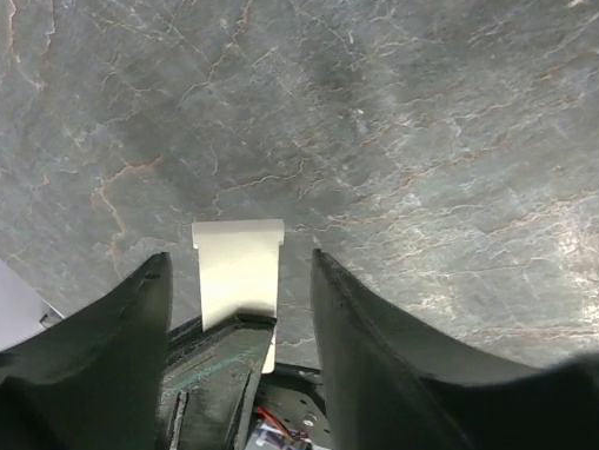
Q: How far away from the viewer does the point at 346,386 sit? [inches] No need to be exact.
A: Roughly 4 in.
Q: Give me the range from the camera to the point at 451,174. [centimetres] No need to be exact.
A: The point at 451,174 sits about 18 cm away.
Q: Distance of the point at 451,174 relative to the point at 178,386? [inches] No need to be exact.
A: Somewhere around 5 in.
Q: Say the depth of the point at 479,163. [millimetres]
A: I'd say 176 mm.
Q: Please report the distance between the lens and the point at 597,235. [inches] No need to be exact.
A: About 7 in.
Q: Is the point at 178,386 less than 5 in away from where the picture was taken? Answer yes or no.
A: no
